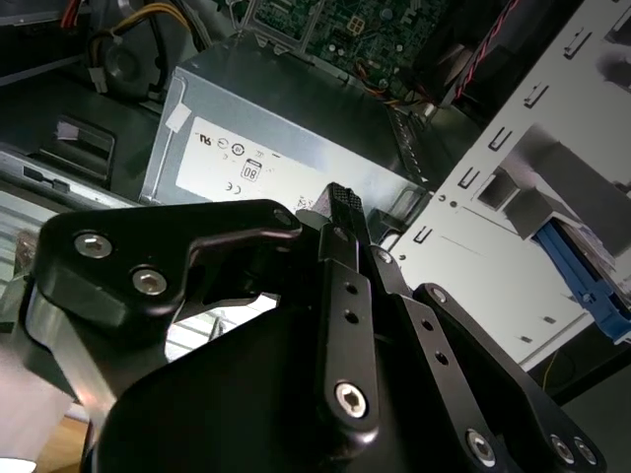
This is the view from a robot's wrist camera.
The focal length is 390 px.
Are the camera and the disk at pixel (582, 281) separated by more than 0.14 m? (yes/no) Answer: yes
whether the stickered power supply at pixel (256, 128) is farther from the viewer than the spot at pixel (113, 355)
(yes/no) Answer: yes
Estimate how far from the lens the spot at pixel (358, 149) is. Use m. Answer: Looks like 0.206 m.
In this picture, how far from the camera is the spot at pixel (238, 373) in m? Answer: Roughly 0.068 m.
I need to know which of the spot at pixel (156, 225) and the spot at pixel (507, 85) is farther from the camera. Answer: The spot at pixel (507, 85) sits farther back.
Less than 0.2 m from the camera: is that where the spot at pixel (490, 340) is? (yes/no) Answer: yes
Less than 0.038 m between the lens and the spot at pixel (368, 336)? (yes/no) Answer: no
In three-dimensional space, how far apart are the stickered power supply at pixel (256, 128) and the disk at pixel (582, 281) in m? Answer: The distance is about 0.266 m.
